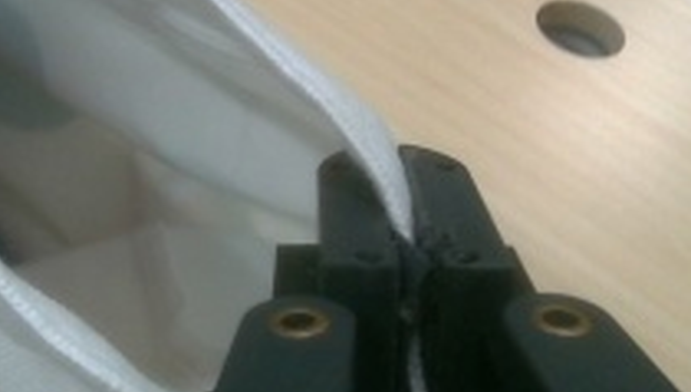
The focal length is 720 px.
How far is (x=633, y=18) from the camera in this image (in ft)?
1.279

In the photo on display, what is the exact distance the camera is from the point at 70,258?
0.244m

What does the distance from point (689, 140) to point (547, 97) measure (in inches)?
2.68

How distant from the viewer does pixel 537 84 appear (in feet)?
1.154

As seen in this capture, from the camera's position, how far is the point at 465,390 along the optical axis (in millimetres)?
81

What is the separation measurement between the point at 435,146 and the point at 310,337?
25.7 cm

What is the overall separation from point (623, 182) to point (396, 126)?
103 millimetres

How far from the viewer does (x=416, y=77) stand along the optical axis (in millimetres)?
345

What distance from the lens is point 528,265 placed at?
0.951 feet

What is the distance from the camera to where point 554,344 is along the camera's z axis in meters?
0.068

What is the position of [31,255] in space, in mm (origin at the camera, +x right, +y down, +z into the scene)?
(-108, 20, 242)

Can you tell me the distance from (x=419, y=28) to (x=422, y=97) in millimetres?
49

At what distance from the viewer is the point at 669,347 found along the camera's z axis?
0.278 metres

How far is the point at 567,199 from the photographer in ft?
1.025

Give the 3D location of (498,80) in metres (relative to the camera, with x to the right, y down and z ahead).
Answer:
(0.074, -0.057, 0.350)

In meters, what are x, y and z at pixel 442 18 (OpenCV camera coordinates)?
(0.050, -0.093, 0.373)
